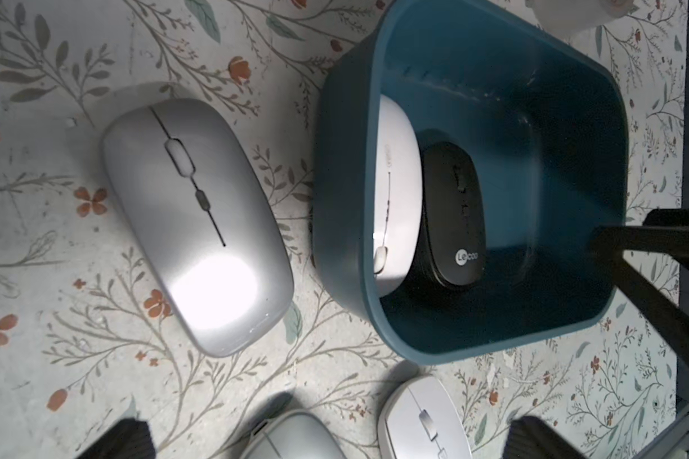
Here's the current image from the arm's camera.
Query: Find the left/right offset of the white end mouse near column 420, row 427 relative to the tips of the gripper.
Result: right by 60 millimetres
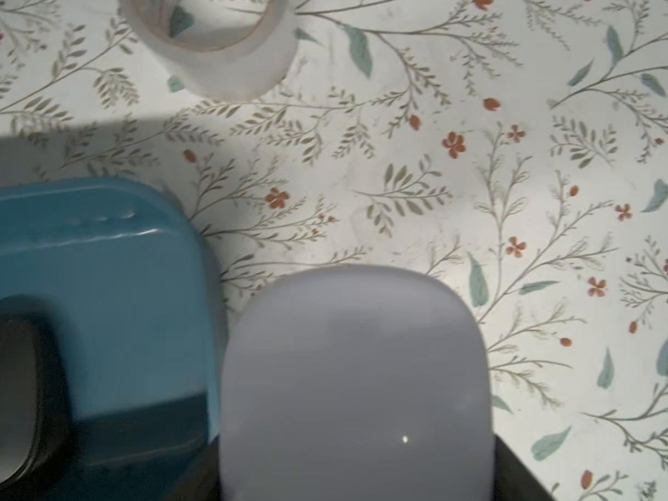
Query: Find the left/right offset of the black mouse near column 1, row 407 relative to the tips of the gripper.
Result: left by 197 millimetres
